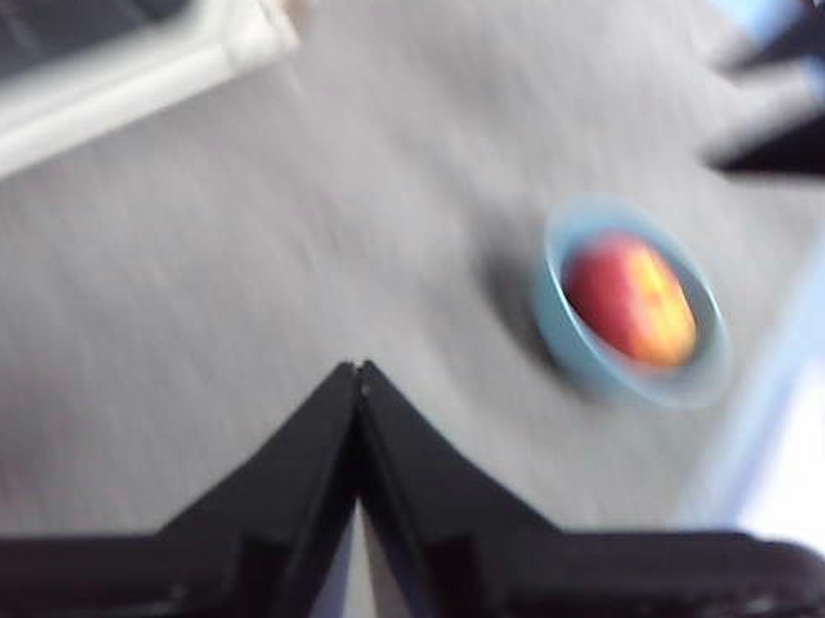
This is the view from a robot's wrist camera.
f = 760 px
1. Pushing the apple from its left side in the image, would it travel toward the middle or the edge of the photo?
The edge.
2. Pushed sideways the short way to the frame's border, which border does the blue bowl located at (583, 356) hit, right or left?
Right.
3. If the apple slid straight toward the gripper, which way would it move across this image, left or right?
Left.
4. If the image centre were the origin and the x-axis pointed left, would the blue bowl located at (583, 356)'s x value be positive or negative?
Negative.
